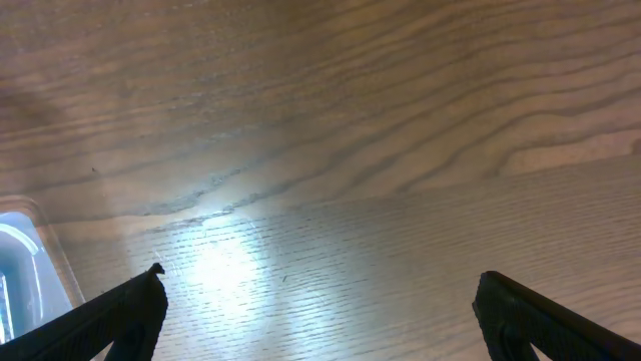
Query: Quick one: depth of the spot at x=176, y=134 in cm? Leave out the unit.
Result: 22.0
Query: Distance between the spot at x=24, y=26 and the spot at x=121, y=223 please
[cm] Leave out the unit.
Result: 13.6
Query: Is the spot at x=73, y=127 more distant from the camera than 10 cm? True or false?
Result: true
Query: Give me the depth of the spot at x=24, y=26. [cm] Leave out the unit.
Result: 19.6
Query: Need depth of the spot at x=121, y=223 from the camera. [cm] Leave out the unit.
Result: 23.7
